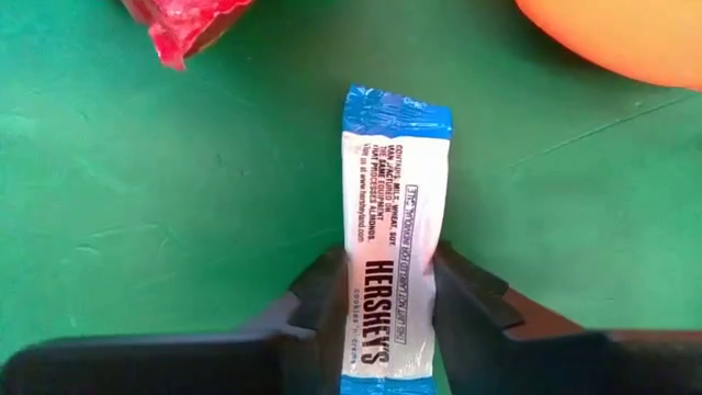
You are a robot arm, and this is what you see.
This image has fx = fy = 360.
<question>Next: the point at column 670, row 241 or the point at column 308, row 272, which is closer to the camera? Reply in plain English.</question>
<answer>That would be the point at column 308, row 272.</answer>
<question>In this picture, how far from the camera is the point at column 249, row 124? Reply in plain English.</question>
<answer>I'd say 3.8 inches.</answer>
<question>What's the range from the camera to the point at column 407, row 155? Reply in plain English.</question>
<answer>About 3.6 inches from the camera.</answer>
